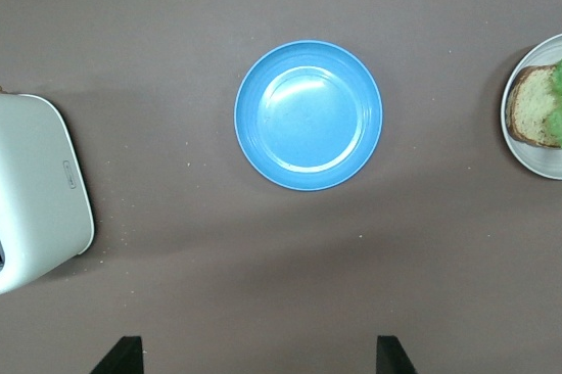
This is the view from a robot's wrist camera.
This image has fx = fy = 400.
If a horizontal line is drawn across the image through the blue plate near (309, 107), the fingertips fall below it.
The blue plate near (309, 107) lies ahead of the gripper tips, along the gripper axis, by 395 millimetres.
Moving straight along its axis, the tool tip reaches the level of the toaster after 261 millimetres.
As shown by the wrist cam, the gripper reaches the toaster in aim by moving up.
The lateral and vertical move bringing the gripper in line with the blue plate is 41 millimetres to the right and 147 millimetres up.
